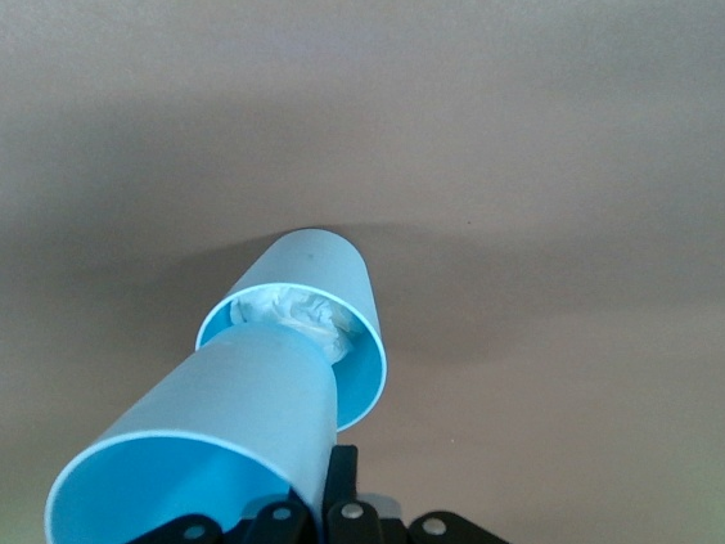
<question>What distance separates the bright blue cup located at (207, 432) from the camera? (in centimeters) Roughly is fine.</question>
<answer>Around 12 cm</answer>
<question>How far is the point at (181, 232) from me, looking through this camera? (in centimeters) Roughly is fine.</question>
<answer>Around 26 cm</answer>
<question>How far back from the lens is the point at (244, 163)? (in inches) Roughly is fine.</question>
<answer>Around 10 in</answer>
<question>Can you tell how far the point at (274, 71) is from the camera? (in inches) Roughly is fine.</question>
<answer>Around 9 in</answer>
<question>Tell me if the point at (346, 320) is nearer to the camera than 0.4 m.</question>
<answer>Yes</answer>
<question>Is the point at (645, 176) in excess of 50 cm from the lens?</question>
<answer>No</answer>
